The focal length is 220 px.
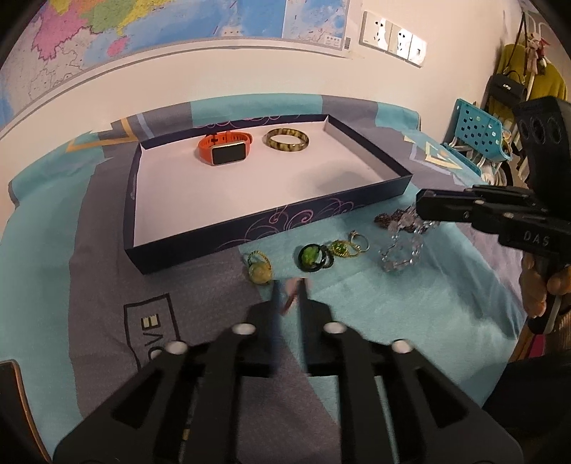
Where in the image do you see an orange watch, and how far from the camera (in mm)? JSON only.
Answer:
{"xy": [225, 148], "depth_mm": 230}

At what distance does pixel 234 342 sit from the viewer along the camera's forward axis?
7.1cm

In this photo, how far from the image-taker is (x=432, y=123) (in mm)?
604

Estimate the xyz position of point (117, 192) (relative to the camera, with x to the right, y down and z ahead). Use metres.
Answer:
(-0.196, -0.043, 0.196)

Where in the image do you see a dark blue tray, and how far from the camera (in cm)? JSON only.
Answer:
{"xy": [271, 221], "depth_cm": 16.9}

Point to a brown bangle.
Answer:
(287, 141)

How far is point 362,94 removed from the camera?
42.6 centimetres

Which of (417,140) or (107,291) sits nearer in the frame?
(107,291)

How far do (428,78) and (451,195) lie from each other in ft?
2.06

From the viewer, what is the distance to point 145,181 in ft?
0.70

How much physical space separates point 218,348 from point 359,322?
108 mm

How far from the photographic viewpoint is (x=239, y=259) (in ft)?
0.54

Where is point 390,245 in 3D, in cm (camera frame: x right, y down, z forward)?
(9.8, 1.4, 19.2)

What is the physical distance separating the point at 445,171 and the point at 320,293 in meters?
0.36

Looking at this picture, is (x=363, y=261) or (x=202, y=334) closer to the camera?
(x=202, y=334)

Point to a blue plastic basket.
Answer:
(478, 132)

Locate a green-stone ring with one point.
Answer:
(311, 258)

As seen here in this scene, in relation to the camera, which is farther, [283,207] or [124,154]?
[124,154]

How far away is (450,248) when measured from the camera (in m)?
0.20

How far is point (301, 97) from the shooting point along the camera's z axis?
37.0cm

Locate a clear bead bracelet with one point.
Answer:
(402, 250)

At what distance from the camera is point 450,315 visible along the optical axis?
0.474 ft

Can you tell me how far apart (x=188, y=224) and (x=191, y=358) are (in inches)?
5.36
